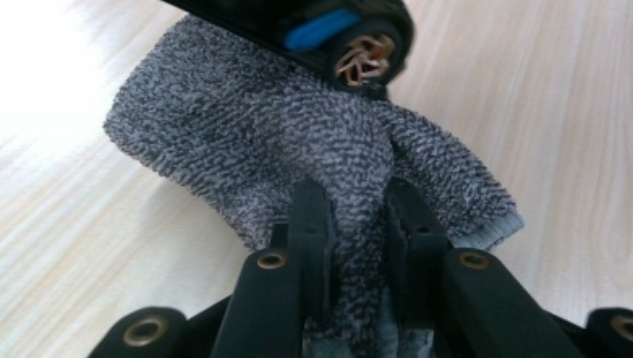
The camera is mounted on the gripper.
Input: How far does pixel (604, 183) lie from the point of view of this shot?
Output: 0.180 metres
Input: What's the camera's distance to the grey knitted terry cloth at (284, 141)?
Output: 0.093 metres
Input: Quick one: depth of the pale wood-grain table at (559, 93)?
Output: 0.209 metres
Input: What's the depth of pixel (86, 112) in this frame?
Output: 0.180 metres
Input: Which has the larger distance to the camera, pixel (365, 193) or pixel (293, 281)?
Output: Pixel (365, 193)
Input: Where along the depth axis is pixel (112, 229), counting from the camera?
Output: 0.152 metres
